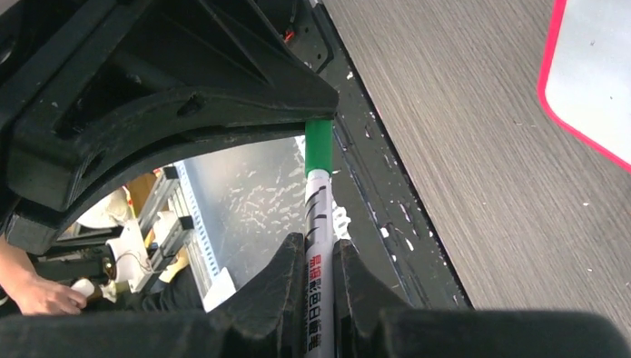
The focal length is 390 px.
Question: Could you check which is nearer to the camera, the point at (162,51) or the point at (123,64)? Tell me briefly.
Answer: I'd say the point at (123,64).

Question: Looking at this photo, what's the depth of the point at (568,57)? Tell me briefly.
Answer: About 222mm.

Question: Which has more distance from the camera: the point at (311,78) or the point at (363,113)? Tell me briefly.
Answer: The point at (363,113), it's more distant.

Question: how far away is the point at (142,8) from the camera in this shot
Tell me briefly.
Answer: 105mm or so.

